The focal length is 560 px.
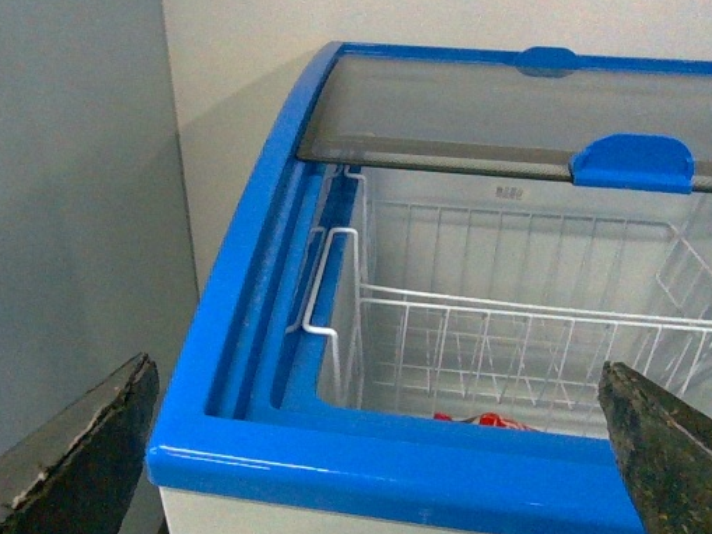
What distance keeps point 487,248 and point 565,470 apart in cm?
54.3

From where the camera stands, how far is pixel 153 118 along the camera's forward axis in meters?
0.715

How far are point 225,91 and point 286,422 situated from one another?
0.601 m

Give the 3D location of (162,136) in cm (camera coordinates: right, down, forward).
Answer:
(-26.4, -17.9, 74.8)

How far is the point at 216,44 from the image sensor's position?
0.725 m

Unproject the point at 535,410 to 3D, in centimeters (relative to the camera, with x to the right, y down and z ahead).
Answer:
(22.5, 18.1, 71.7)

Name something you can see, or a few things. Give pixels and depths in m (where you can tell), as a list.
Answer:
- white wire basket [509,325]
- fridge [413,478]: 0.223 m

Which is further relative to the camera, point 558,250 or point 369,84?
point 558,250

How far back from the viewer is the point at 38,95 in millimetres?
490

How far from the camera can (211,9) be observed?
70.1 centimetres

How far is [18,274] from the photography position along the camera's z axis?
0.485 m

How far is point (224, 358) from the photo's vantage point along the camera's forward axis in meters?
0.267

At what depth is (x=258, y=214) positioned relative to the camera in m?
0.335

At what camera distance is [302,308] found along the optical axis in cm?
34.3

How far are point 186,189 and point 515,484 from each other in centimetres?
73.3

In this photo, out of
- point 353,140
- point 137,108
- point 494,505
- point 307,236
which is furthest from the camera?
point 137,108

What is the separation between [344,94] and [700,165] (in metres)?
0.305

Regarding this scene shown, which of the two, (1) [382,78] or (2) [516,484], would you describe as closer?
(2) [516,484]
